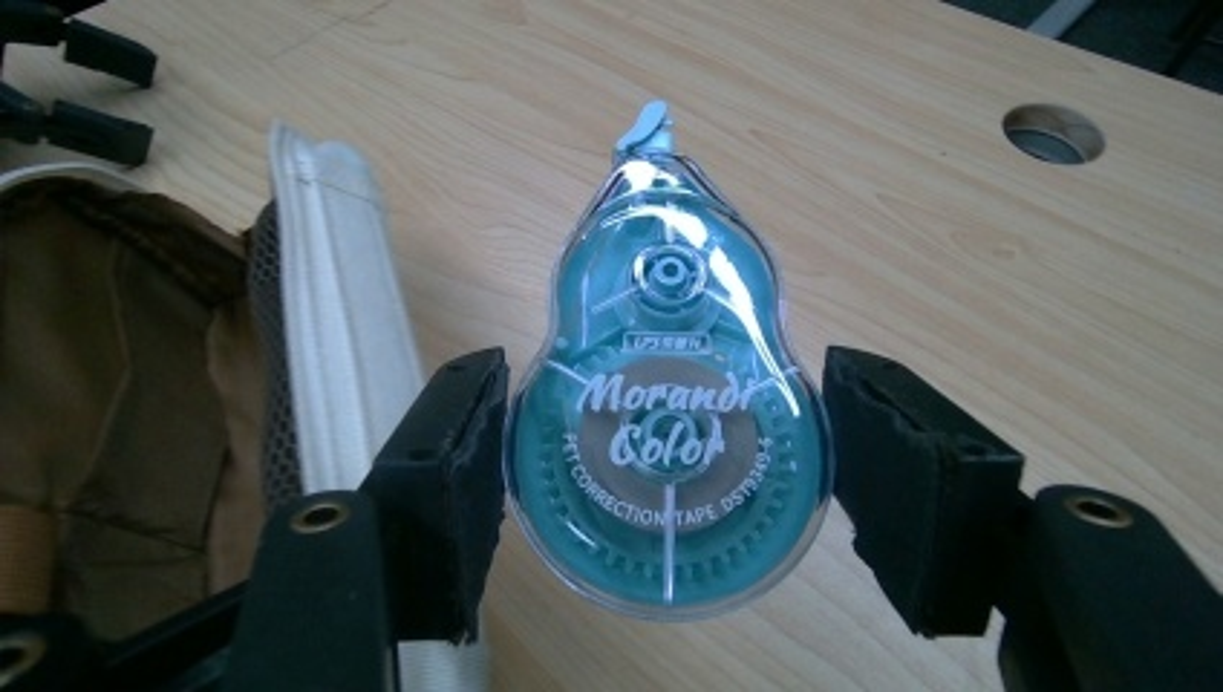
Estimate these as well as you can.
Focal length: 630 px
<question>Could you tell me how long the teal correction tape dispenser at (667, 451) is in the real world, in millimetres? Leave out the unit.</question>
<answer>58</answer>
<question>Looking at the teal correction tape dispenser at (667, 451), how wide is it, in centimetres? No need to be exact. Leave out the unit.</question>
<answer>4</answer>
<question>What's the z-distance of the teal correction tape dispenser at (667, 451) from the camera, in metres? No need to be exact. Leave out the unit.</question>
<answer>0.08</answer>
